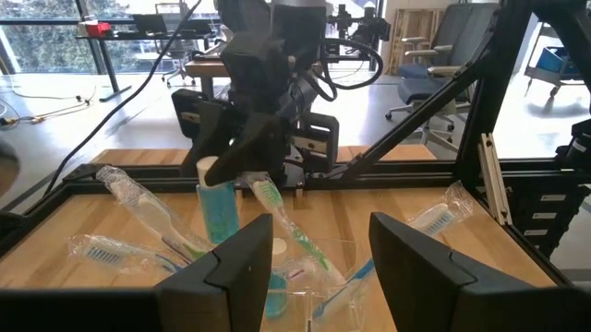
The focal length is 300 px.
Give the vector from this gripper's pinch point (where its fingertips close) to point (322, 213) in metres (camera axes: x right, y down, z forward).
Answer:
(0.031, 0.054, 0.377)

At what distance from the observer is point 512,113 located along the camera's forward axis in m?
3.213

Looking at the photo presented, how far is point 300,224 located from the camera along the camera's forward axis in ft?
1.523

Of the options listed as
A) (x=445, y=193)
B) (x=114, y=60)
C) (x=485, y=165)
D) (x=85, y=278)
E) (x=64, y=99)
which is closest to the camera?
(x=85, y=278)

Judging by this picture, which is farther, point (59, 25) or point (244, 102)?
point (59, 25)

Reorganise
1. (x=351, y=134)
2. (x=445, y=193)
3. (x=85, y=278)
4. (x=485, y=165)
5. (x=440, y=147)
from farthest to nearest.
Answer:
(x=351, y=134) → (x=440, y=147) → (x=445, y=193) → (x=485, y=165) → (x=85, y=278)

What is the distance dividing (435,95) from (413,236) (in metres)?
0.456

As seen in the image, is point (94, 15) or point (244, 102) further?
point (94, 15)

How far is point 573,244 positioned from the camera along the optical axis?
1.569 metres

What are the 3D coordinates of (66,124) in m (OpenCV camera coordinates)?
(-2.483, -0.483, 3.184)

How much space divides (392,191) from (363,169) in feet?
0.225

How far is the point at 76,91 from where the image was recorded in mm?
3841

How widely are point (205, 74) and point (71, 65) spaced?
3647 mm

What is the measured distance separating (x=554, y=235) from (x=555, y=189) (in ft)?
0.367

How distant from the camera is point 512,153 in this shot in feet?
7.934

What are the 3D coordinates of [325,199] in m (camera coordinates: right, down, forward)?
(0.049, 0.054, 0.521)

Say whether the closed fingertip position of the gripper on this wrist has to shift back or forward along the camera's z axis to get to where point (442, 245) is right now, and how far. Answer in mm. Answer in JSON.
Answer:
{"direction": "back", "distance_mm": 32}

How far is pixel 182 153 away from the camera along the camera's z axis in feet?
2.237

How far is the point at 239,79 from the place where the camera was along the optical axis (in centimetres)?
28.6

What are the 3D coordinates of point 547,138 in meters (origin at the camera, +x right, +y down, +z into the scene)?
(2.247, -0.271, 2.660)

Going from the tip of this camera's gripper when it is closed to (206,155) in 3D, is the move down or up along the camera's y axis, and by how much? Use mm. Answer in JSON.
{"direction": "up", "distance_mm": 31}

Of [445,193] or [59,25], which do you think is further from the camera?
[59,25]

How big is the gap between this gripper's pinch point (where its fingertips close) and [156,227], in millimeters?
161

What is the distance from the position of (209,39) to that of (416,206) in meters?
3.522

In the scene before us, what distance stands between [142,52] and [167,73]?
15.64 inches

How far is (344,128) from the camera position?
2864mm

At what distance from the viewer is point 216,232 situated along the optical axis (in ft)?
0.900
